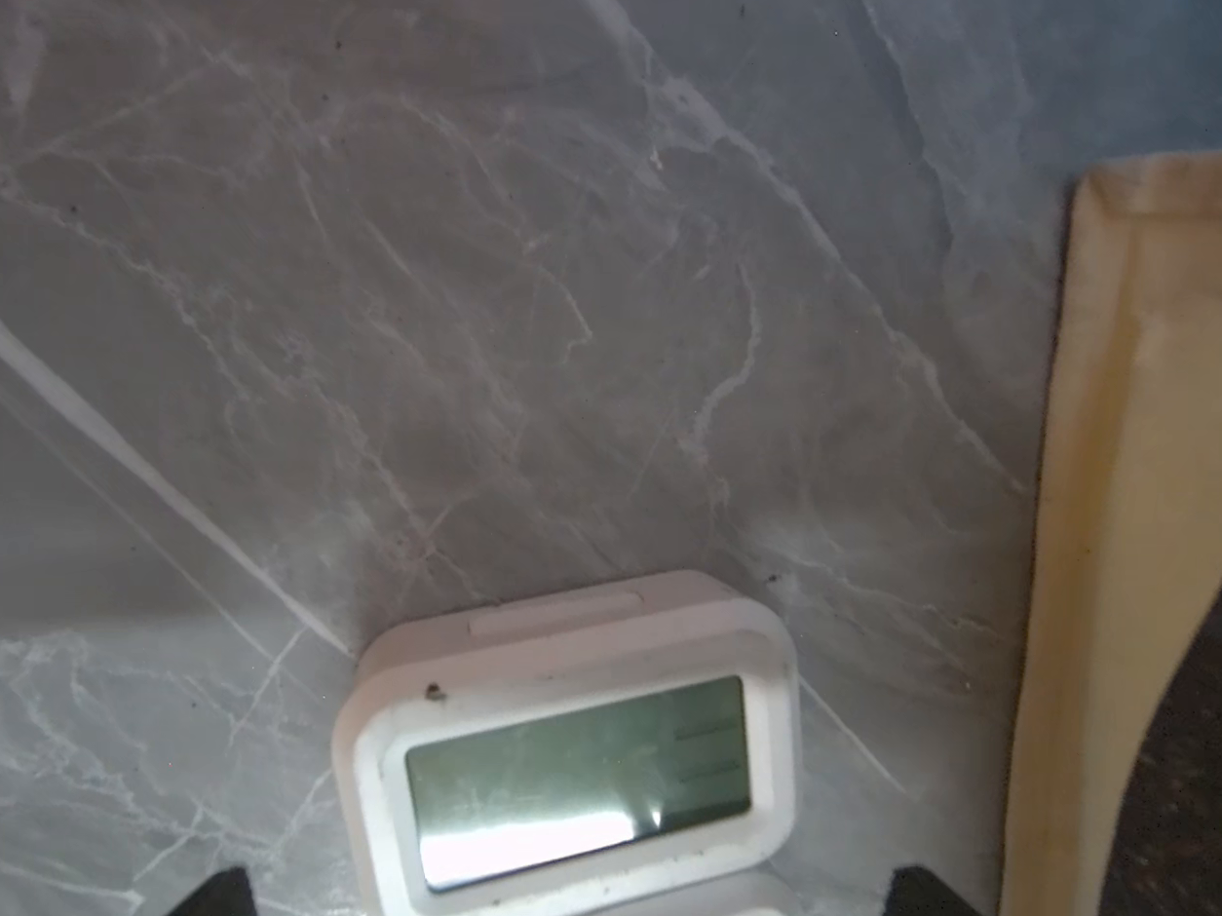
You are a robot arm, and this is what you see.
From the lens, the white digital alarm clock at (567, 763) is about 4.8in away.
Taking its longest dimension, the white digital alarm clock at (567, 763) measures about 3.4in.
